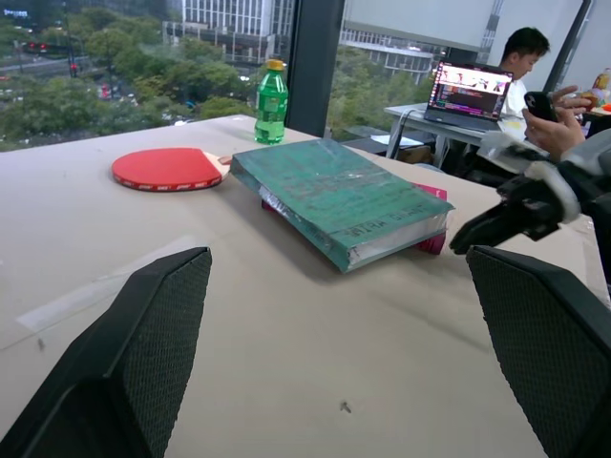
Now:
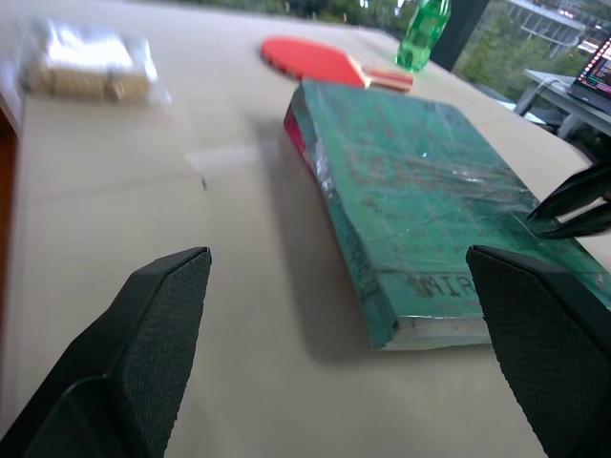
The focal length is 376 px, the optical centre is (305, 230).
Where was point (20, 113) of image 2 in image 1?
out of view
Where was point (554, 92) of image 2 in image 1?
[413, 120]
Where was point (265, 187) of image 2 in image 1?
hidden
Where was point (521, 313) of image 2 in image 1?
on the gripper
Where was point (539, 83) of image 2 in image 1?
[400, 116]
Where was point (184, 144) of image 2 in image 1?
[13, 308]
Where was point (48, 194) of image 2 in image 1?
out of view
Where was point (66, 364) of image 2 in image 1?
on the gripper
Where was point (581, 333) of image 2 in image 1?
on the gripper
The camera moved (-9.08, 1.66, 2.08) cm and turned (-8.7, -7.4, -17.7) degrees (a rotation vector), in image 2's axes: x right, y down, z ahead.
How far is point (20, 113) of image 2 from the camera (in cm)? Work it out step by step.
In image 1: out of view, so can't triangulate
Depth by eye ≈ 24.8 cm
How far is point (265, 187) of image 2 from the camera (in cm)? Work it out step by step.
In image 1: hidden, so can't triangulate
Depth by eye ≈ 27.0 cm
